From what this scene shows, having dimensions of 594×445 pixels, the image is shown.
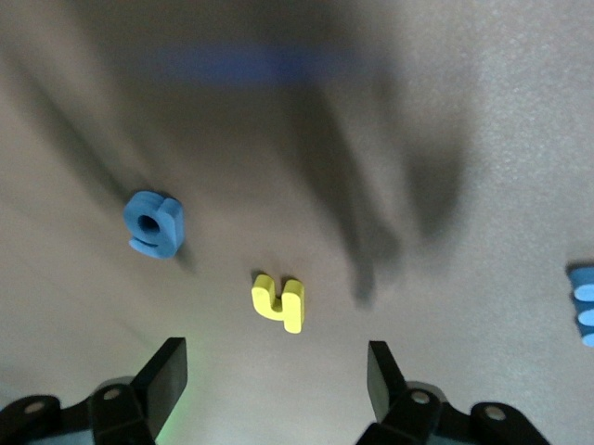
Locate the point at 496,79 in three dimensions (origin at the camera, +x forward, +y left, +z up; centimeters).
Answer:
(9.0, -5.0, 3.7)

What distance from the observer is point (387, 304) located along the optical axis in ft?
0.526

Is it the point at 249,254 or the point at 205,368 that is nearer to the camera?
the point at 249,254

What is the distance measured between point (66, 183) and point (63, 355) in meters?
0.220

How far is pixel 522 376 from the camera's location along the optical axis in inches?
6.87

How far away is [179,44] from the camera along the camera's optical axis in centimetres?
10.3

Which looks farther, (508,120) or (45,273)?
(45,273)

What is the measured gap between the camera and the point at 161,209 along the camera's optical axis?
0.143 m

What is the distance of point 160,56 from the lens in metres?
0.106

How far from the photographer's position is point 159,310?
211 mm

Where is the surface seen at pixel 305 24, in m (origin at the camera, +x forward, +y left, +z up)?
(0.092, -0.002, 0.052)

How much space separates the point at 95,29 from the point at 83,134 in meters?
0.043

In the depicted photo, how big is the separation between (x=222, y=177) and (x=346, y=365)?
0.134 metres

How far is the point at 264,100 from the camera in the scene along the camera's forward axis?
108 mm

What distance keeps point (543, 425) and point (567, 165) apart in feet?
0.572

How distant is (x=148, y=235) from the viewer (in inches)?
6.03

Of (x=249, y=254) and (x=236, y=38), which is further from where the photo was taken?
(x=249, y=254)
